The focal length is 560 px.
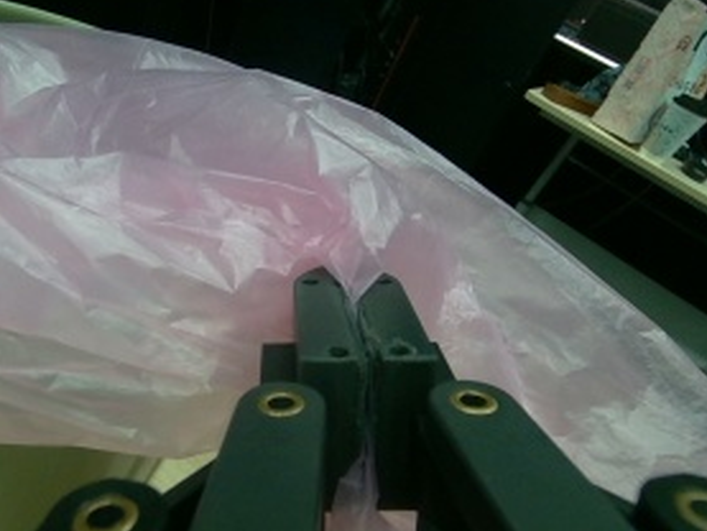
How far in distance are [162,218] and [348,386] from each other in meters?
0.082

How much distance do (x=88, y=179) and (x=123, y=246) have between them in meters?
0.029

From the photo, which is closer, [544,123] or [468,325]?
[468,325]

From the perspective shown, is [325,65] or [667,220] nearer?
[325,65]

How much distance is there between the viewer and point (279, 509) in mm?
53

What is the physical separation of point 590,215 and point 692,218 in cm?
27.7

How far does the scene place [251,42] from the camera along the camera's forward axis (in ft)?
4.851

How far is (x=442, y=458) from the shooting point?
0.067 m

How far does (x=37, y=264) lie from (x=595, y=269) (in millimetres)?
1922

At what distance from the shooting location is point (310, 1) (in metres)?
1.448

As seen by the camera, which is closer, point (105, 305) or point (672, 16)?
point (105, 305)

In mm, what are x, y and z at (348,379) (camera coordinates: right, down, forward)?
(-1, 16, 80)

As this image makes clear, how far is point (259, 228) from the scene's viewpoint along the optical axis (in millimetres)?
142

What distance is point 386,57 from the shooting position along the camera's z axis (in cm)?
194.7

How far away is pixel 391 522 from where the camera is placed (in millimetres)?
85

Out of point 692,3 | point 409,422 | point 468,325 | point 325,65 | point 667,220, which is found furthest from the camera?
point 667,220

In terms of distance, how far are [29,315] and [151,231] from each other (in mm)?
36

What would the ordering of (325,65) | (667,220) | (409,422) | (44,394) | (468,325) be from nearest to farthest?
1. (409,422)
2. (44,394)
3. (468,325)
4. (325,65)
5. (667,220)

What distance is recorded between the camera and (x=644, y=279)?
1.817 m

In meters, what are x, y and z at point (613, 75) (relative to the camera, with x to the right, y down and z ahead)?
(0.649, -0.479, 1.474)

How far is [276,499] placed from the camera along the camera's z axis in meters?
0.054

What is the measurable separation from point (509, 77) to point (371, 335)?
1606 mm

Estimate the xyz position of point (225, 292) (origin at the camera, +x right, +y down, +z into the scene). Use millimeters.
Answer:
(-29, 6, 125)
